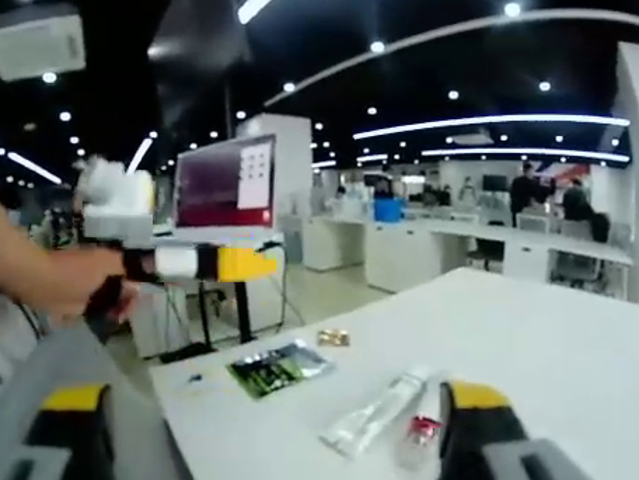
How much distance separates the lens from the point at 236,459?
24.3 centimetres

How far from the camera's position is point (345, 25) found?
7.963 ft

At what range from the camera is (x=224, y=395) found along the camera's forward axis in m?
0.361

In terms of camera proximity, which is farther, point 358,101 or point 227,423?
point 358,101

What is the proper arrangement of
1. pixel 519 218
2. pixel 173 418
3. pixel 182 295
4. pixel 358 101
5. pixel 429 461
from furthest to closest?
pixel 358 101 → pixel 519 218 → pixel 182 295 → pixel 173 418 → pixel 429 461

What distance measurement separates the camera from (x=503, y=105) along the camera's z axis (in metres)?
3.741

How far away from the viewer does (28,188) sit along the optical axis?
3.474m

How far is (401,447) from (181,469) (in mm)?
250

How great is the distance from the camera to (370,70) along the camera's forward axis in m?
3.463

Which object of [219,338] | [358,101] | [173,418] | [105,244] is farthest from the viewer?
[358,101]

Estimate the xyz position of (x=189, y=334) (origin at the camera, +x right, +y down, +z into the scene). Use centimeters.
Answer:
(-86.5, 64.1, 177.2)

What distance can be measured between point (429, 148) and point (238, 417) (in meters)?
6.343

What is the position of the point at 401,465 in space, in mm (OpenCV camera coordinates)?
(99, 235, 238)

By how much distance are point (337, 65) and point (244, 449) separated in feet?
12.780

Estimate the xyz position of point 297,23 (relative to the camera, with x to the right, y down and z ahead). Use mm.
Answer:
(-126, -2201, 2383)

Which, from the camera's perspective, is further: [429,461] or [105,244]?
[429,461]

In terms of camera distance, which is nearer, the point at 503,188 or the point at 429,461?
the point at 429,461

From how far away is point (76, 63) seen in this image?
161.5 centimetres

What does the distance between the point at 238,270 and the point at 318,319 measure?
2291 millimetres

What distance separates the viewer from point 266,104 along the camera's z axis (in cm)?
452.5

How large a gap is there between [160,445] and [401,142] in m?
6.252

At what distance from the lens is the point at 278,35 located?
8.507ft

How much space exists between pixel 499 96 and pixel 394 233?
300.7 cm
